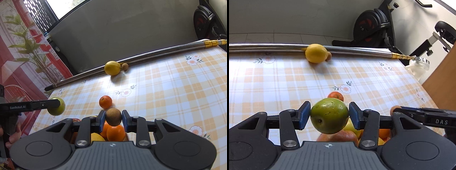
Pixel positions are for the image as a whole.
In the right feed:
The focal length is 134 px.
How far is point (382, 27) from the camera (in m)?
1.105
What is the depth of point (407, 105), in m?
0.384
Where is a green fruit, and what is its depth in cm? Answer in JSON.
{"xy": [329, 115], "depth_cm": 12.1}
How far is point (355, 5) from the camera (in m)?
1.397
